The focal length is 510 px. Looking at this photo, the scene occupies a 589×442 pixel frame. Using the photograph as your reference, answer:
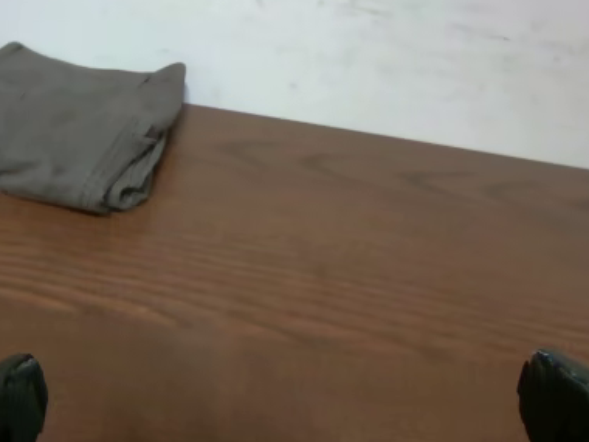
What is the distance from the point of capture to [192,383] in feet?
0.94

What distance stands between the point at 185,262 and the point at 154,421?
0.422ft

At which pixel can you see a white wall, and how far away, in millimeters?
(406, 14), 540 millimeters

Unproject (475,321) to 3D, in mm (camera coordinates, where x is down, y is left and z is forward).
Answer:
(73, -131, 372)

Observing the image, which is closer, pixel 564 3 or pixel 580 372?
pixel 580 372

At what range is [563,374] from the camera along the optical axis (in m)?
0.09

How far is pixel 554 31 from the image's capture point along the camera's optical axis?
551 millimetres

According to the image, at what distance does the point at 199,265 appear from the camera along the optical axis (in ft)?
1.21

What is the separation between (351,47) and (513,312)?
0.33 meters

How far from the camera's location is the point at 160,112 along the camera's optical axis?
0.47 meters

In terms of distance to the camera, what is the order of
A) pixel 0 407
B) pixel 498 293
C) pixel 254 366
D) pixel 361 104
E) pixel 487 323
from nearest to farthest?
pixel 0 407 → pixel 254 366 → pixel 487 323 → pixel 498 293 → pixel 361 104

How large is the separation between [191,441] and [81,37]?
0.47 metres

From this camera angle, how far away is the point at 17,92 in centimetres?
52.6

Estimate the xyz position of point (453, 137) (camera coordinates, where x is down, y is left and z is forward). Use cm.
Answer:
(-10.4, -19.7, 62.5)

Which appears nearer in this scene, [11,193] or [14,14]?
[11,193]

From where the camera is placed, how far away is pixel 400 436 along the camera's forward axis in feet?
0.93

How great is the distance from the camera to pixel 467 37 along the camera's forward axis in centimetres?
55.5

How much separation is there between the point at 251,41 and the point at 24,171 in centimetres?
28.4
